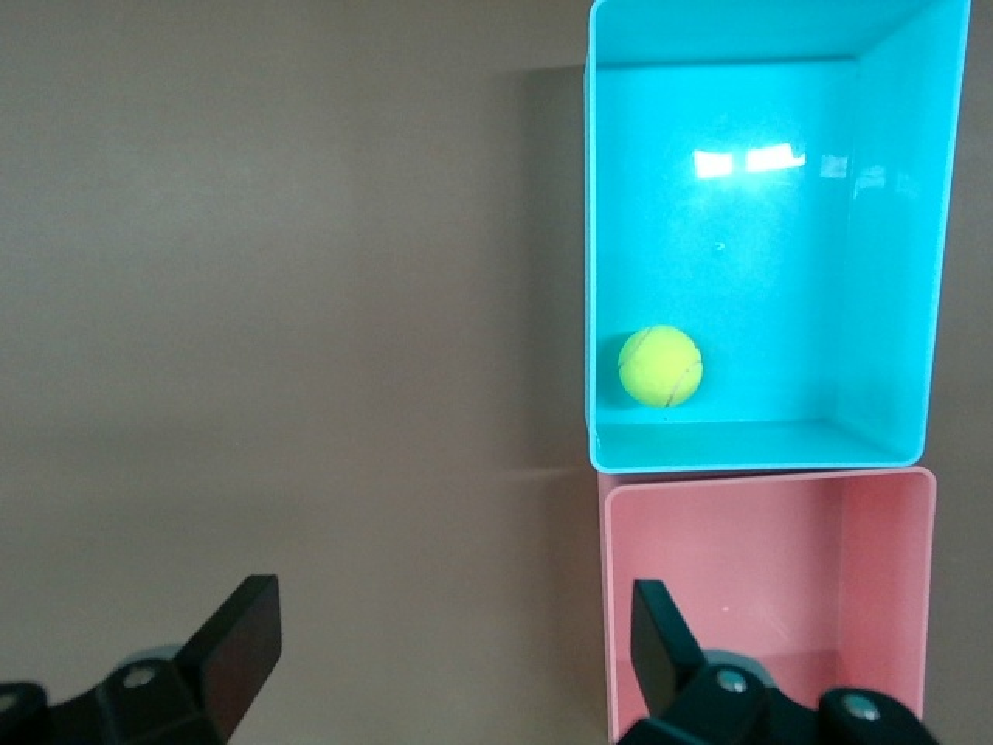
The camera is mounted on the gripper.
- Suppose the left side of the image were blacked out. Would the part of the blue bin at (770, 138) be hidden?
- No
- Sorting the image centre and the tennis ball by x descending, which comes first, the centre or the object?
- The object
